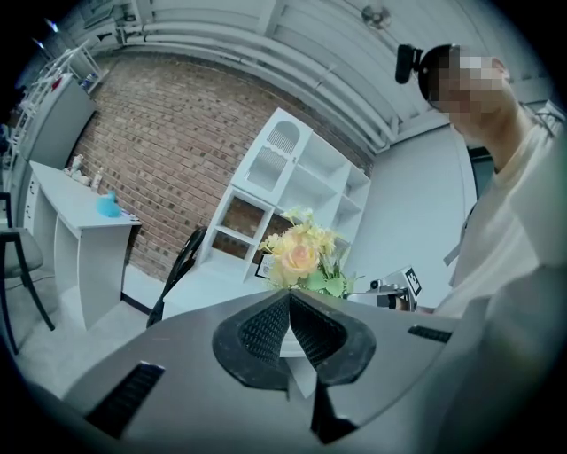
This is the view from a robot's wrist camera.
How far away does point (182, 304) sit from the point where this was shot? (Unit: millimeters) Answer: The depth is 343 mm.
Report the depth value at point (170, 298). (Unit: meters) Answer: Somewhere near 0.33 m.
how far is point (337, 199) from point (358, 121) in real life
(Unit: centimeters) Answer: approx 95 cm
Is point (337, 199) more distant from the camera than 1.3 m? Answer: no
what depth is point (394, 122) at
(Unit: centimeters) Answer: That's 107 cm.
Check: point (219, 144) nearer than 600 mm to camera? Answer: no
